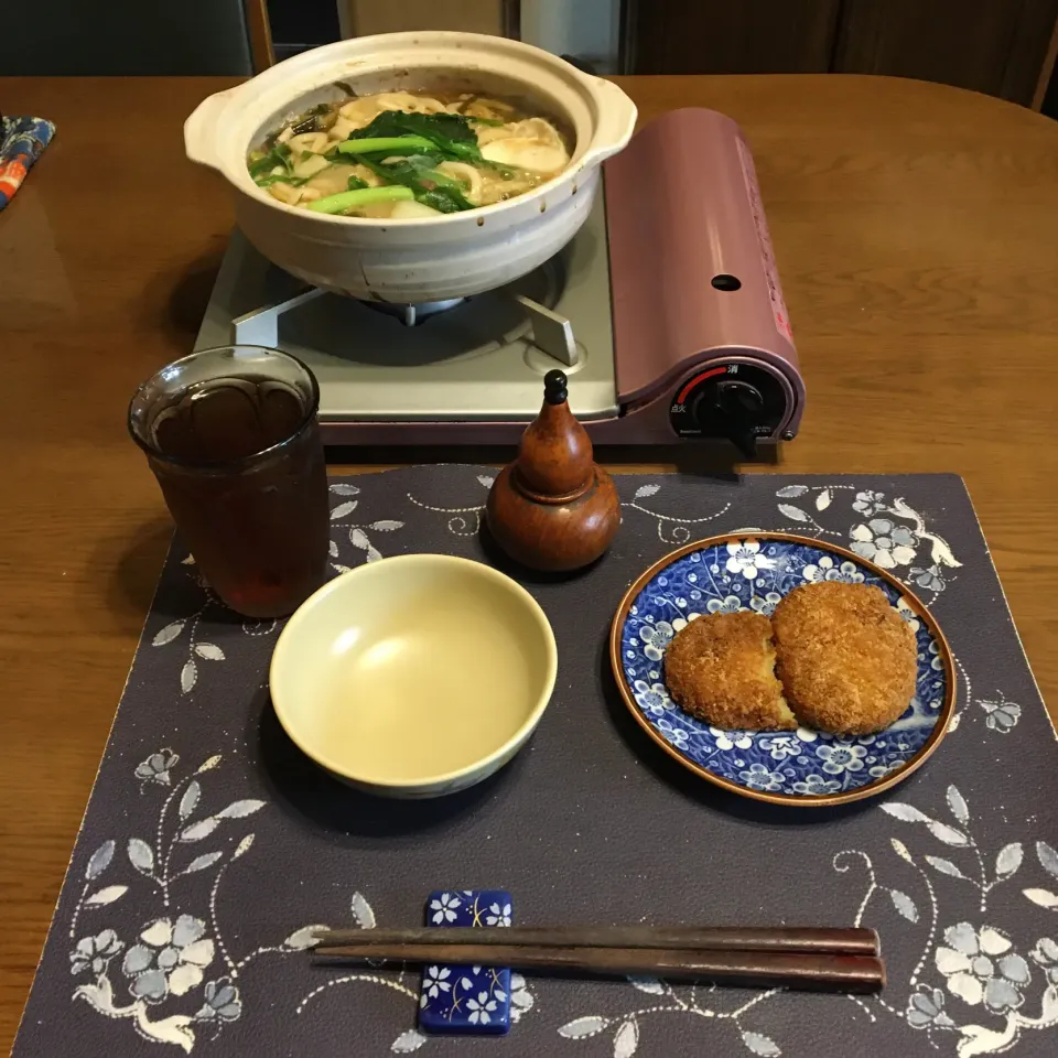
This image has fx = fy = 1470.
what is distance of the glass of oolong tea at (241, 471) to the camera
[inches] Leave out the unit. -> 25.2
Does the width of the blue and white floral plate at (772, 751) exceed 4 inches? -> Yes
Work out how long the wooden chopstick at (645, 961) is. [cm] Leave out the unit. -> 22.8
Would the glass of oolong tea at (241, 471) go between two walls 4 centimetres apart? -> No
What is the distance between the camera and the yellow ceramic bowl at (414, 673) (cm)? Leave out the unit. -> 68.2
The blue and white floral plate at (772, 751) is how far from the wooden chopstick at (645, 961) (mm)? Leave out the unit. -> 115
